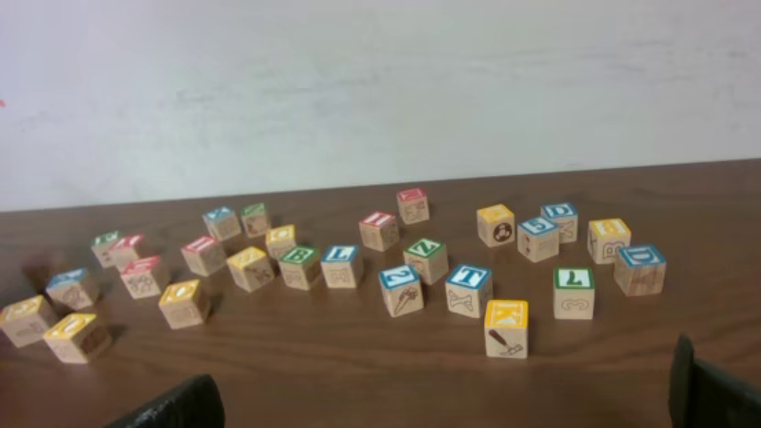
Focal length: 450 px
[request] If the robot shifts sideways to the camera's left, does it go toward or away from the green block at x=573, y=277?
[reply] away from
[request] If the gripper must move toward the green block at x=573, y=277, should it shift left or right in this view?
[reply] right
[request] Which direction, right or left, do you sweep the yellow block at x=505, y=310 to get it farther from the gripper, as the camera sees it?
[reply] right
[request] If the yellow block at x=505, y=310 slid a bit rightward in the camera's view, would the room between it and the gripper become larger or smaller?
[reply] larger
